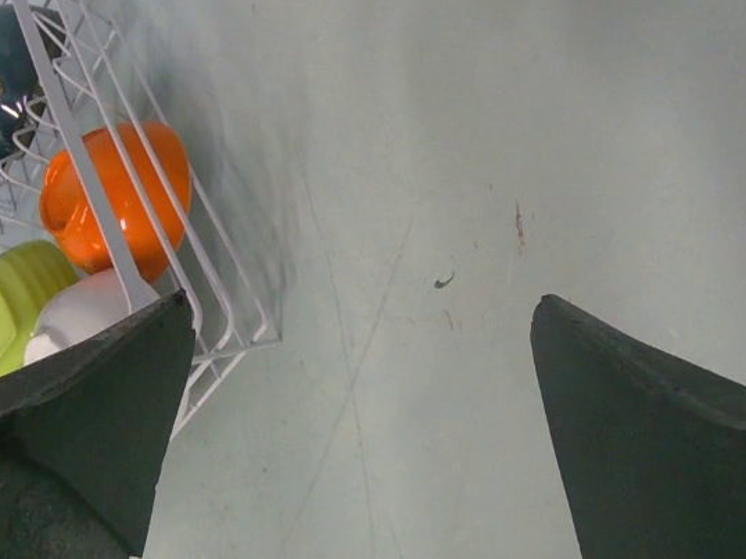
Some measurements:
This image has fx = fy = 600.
(1) How far forward along the tool axis does the bowl at (65, 211) sit relative to the gripper's fingertips?
1: 27 millimetres
2: 93 millimetres
3: 172 millimetres
4: 50 millimetres
Solution: 3: 172 millimetres
(2) Compute the lateral displacement of the bowl at (65, 211) from the center of the fingertips.
1: left by 190 millimetres
2: right by 190 millimetres
Solution: 1: left by 190 millimetres
